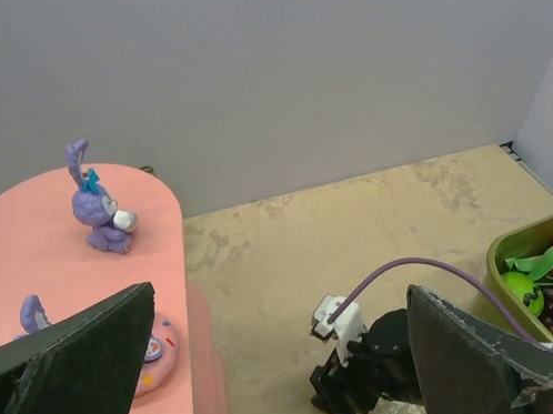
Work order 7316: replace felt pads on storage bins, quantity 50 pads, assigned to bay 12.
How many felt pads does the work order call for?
The work order calls for 50 pads.
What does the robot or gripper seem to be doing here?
Possibly picking up or sorting toys
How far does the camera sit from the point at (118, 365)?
Around 11.9 centimetres
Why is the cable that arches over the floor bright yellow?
It isn't yellow; the arching cable is purple.
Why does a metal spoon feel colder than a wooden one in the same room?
Metal conducts heat away from your hand faster than wood does.
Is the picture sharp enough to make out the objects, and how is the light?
The objects are easy to make out, under soft, even and slightly dim light.
